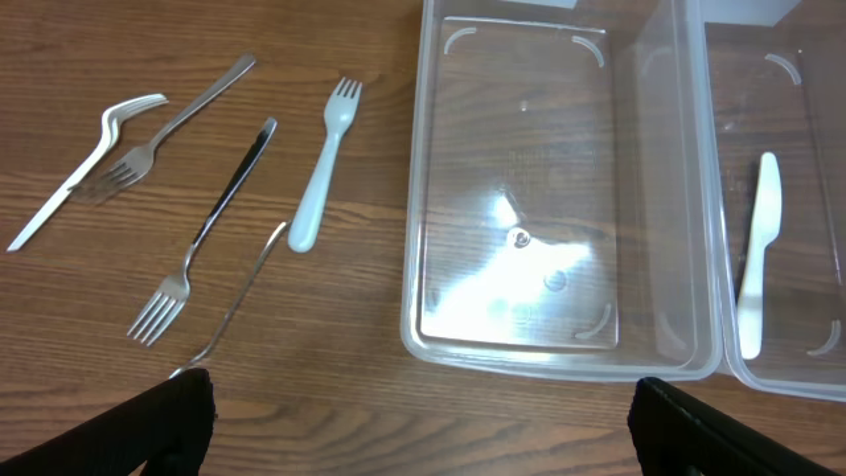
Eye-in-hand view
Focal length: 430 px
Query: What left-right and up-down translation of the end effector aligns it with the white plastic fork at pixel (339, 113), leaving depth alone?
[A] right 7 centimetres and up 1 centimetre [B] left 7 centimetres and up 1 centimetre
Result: [B]
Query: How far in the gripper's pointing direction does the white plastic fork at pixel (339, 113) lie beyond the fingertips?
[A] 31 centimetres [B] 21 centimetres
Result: [A]
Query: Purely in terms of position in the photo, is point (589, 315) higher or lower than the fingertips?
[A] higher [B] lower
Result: [A]
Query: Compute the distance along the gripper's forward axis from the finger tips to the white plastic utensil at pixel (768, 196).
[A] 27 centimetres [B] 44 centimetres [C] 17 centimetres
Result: [A]
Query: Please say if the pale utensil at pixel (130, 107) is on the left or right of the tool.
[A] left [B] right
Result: [A]
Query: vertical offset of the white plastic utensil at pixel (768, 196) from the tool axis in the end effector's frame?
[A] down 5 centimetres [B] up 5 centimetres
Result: [A]
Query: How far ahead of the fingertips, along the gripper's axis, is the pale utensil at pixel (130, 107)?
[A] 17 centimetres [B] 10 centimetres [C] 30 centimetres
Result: [C]
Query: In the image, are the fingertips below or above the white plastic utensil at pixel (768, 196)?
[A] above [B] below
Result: [B]
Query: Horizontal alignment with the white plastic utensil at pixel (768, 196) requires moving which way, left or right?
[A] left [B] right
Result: [B]
